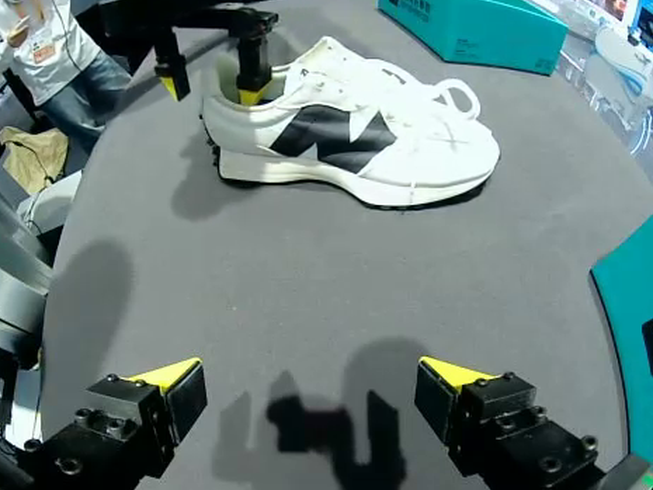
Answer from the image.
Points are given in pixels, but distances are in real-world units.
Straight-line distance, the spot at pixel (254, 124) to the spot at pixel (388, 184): 12.7 cm.
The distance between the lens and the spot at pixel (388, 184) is 25.6 cm.
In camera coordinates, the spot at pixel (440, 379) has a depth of 9.2 cm.
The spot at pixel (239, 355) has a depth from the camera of 20.8 cm.
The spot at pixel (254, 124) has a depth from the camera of 23.5 cm.
